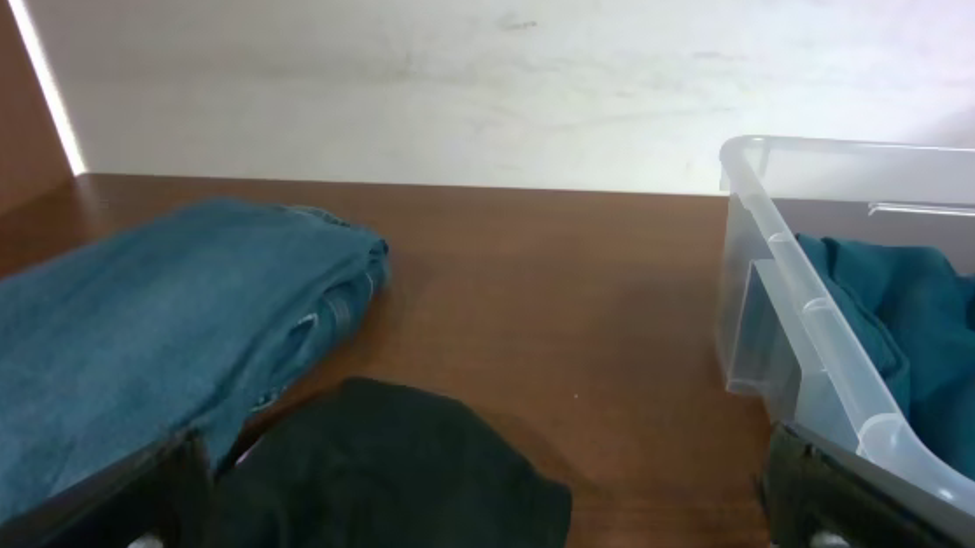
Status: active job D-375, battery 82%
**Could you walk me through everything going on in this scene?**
A brown tabletop stands against a pale, slightly smudged wall, with folded blue denim on the left and a dark green or blackish cloth in front. On the right is a clear plastic bin with a teal cloth inside. The dark tips of a gripper poke in at the two lower corners.

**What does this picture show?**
It shows folded denim and a dark cloth lying on a brown table beside a clear plastic bin that holds a teal cloth, seen from between two gripper fingers.

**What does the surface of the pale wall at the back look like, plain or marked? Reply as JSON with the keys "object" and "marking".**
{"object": "wall", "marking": "faint smudges and scuffs"}

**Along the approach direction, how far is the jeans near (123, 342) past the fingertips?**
18.0 centimeters

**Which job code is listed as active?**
D-375

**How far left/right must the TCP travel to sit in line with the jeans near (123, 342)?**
19.8 centimeters to the left

